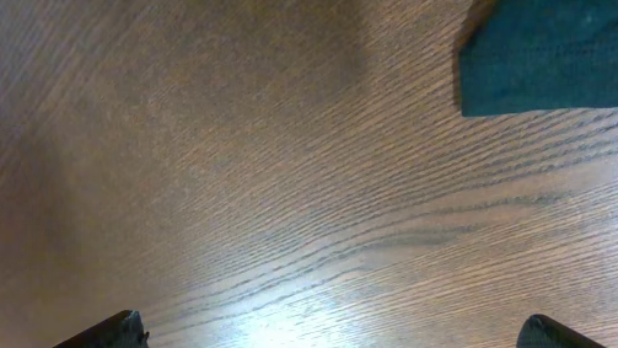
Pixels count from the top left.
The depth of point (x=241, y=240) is 24.1 centimetres.
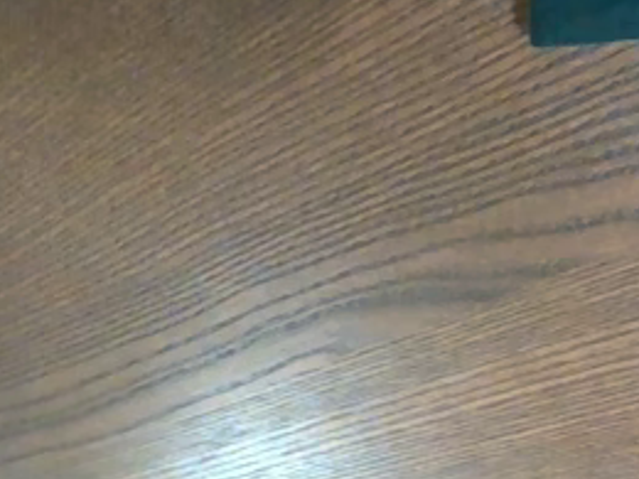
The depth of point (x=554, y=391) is 20.6 centimetres.
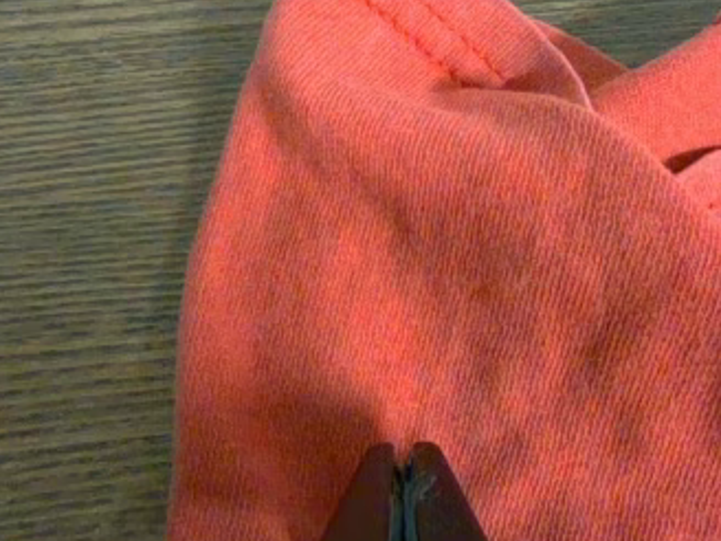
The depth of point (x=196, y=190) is 12.5 centimetres.
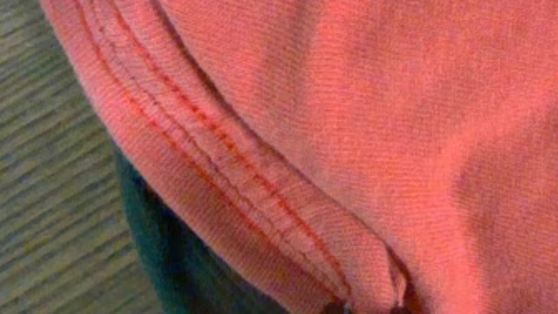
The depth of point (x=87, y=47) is 8.6 centimetres.
